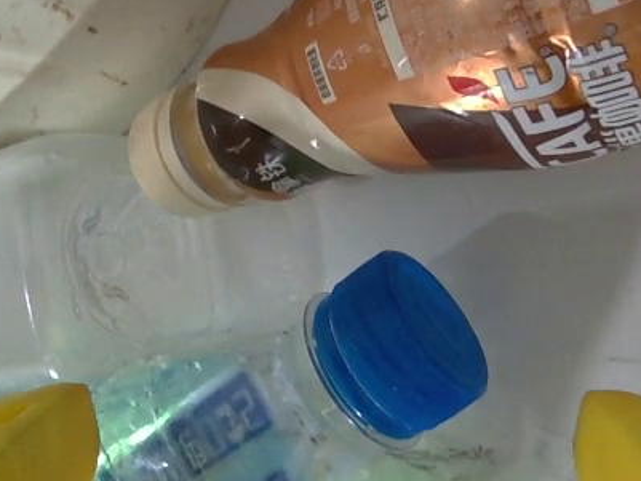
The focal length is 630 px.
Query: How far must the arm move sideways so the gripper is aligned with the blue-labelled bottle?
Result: For the blue-labelled bottle: 18 millimeters left.
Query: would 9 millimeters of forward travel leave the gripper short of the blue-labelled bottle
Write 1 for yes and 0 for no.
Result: 1
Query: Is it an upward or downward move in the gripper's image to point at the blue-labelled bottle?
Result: Down, in the image.
